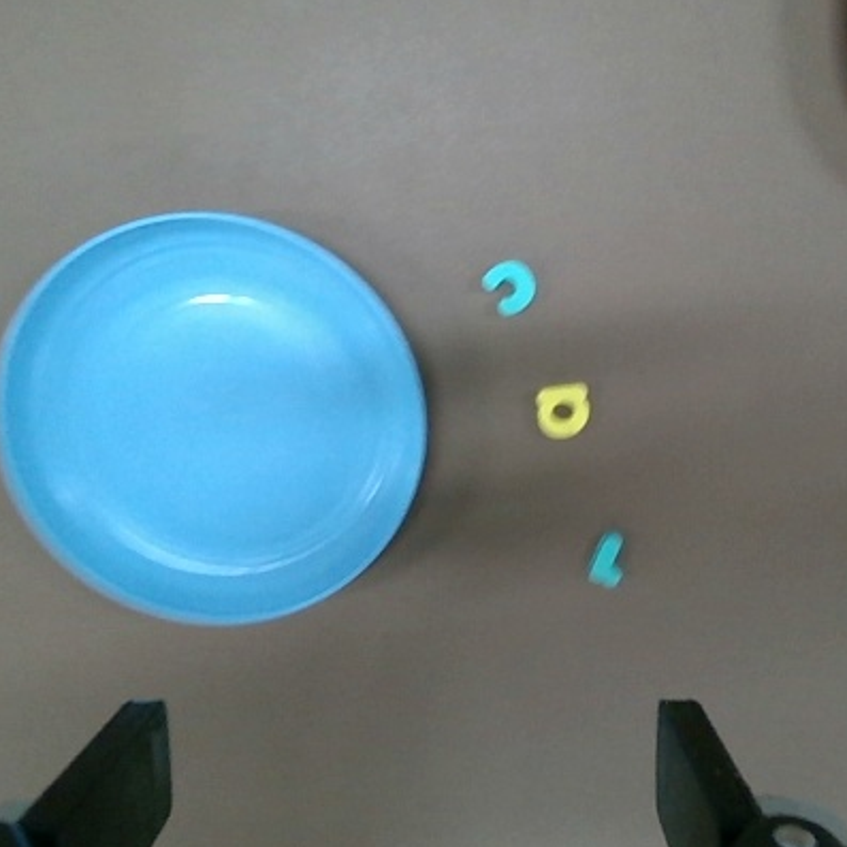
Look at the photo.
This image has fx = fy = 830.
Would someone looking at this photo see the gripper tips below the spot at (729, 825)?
No
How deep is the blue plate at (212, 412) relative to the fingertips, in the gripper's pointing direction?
239 mm
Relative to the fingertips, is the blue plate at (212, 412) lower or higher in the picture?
Higher
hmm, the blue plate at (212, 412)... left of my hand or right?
Left
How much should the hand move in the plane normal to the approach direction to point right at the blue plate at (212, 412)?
Left by 114 mm / up by 38 mm
